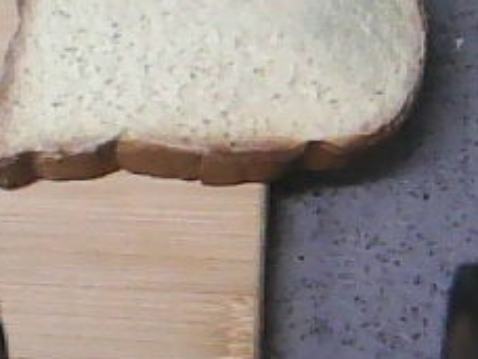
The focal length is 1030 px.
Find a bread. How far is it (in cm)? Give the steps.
Location: (204, 40)
Edge pixels: (10, 46), (425, 42)
Size in pixels = √((425 - 10)² + (46 - 42)²) = 415 px
Actual size ≈ 13.6 cm
Depth = focal length · actual size / size in pixels = 1030 · 13.6 / 415 = 33.8 cm
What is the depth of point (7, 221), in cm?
32.5
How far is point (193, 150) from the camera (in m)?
0.317
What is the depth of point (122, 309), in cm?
30.6
